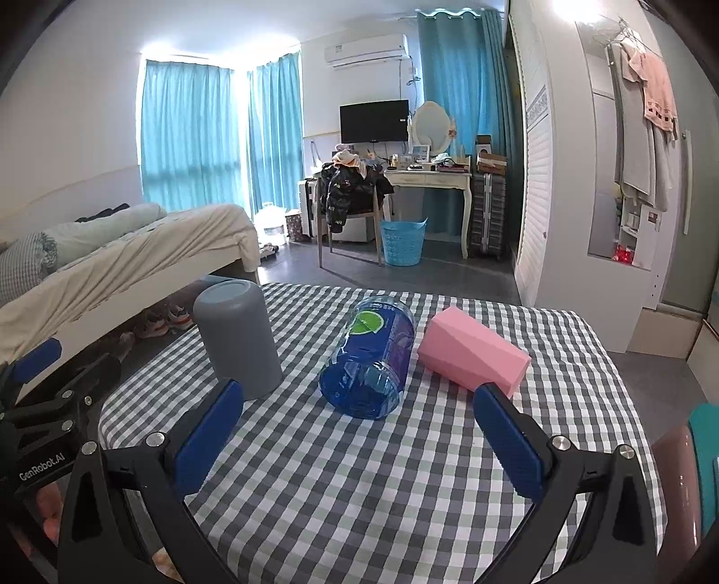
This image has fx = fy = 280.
Tell me the distance from the viewpoint to point <448, 493>. Answer in a sentence.
=> Along the camera's viewing axis, point <448, 493> is 0.5 ft out.
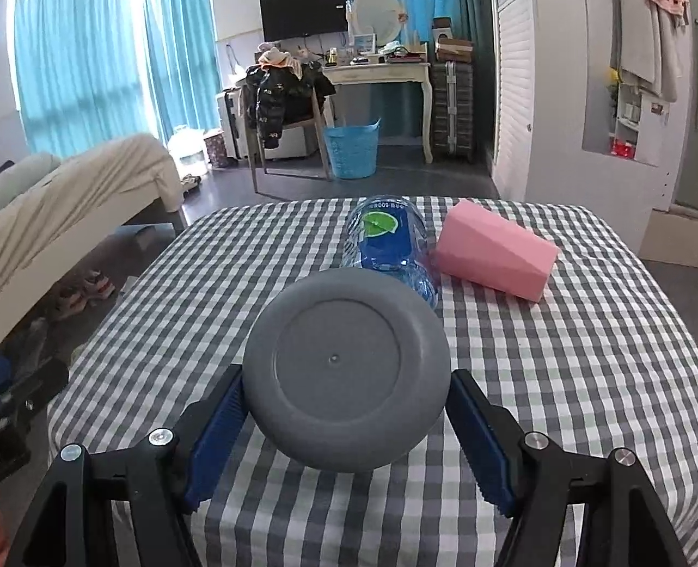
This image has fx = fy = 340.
Tell me the distance from the viewpoint to point <483, 296>. Answer in a sentence.
=> Along the camera's viewing axis, point <483, 296> is 0.9 ft out.
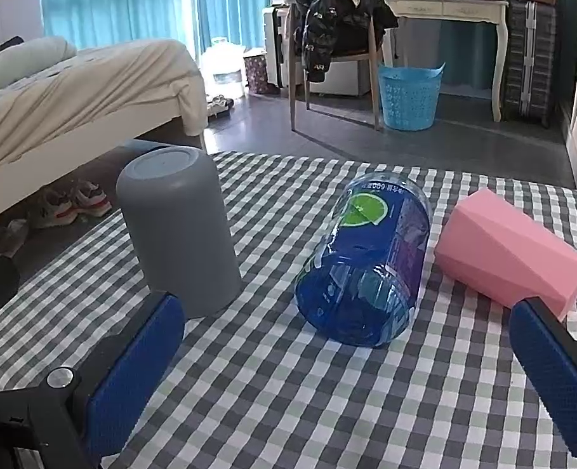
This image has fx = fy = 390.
Tell me the distance from the viewpoint to point <411, 359>. Answer in a sentence.
=> Along the camera's viewing axis, point <411, 359> is 0.7 ft out.
